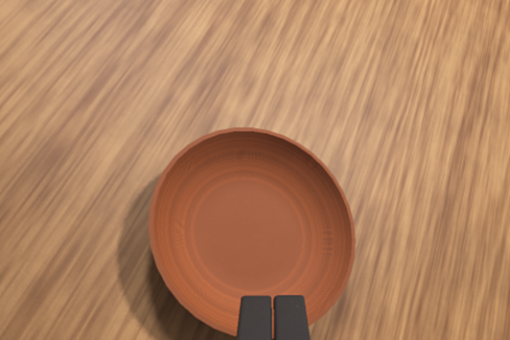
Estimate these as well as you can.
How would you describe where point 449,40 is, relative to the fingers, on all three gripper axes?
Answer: Right: 8.2 inches, then up: 5.2 inches, then forward: 14.0 inches.
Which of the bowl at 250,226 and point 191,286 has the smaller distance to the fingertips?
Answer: Point 191,286.
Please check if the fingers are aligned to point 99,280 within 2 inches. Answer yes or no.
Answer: No.
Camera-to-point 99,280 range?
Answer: 10.8 inches.
